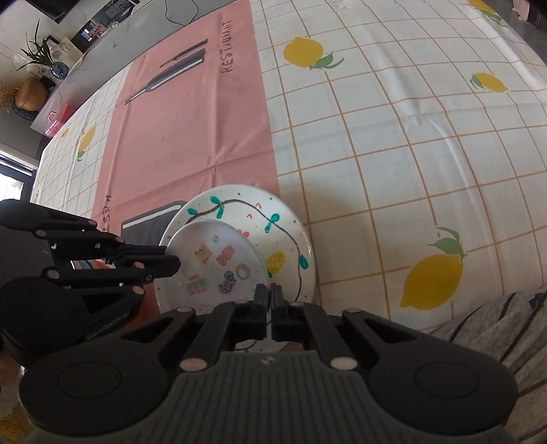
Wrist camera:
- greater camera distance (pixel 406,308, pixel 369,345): pixel 406,308
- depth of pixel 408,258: 7 inches
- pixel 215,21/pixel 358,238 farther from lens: pixel 215,21
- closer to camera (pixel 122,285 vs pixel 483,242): pixel 122,285
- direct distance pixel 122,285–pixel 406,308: 7 inches
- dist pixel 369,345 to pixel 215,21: 20 inches
